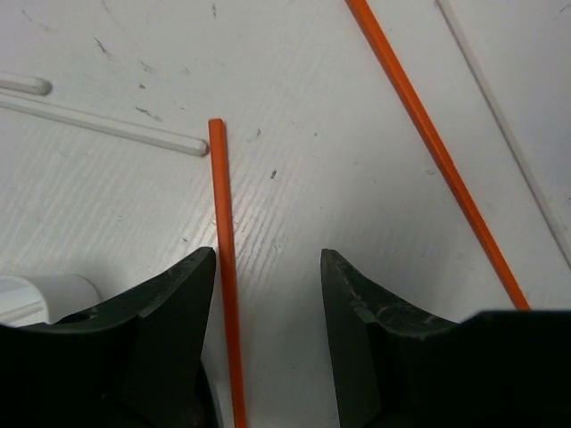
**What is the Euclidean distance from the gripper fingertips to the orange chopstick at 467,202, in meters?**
0.094 metres.

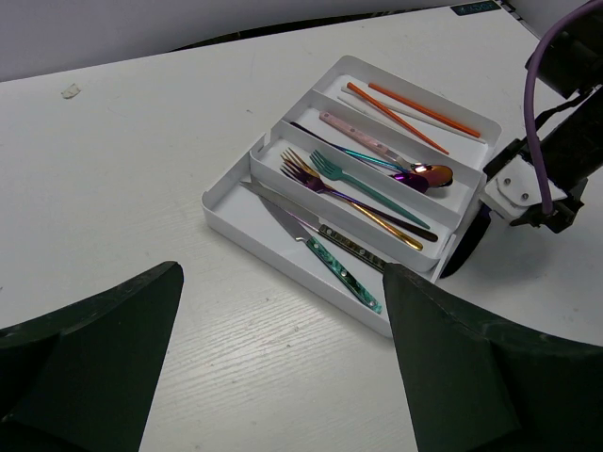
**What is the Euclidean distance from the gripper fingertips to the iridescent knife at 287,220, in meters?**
0.310 metres.

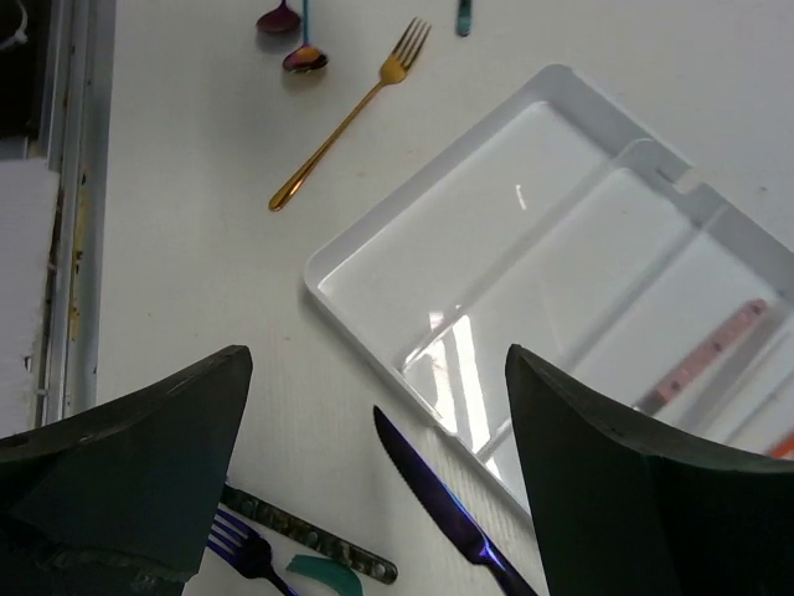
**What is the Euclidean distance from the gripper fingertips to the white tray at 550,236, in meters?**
0.266 metres.

